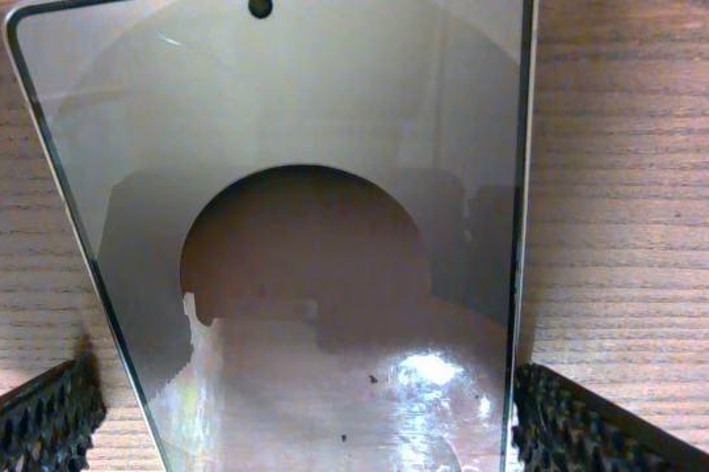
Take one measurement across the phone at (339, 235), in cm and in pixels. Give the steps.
Real span ≈ 8.4 cm
Endpoints: (76, 235), (523, 235)
Span in the image = 523 - 76 = 447 px
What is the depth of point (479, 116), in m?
0.069
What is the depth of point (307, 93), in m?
0.067
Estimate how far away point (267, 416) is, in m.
0.095
